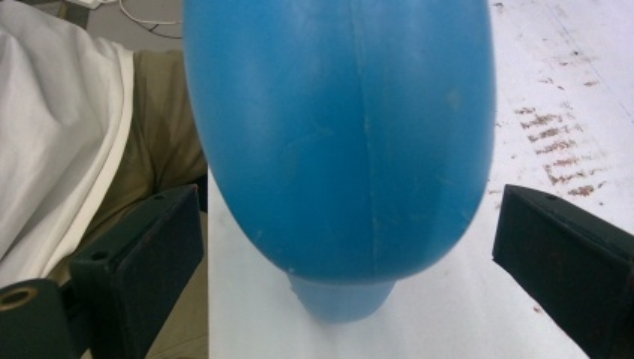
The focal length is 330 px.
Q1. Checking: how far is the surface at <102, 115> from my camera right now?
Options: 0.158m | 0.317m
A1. 0.317m

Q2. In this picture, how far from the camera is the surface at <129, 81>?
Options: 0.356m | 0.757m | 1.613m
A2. 0.356m

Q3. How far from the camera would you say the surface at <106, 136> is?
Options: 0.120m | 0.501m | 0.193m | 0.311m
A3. 0.311m

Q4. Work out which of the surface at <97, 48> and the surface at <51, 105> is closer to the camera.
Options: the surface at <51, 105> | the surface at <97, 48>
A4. the surface at <51, 105>

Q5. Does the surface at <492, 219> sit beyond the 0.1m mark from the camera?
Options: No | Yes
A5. Yes

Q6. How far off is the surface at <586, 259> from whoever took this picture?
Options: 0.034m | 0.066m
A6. 0.066m

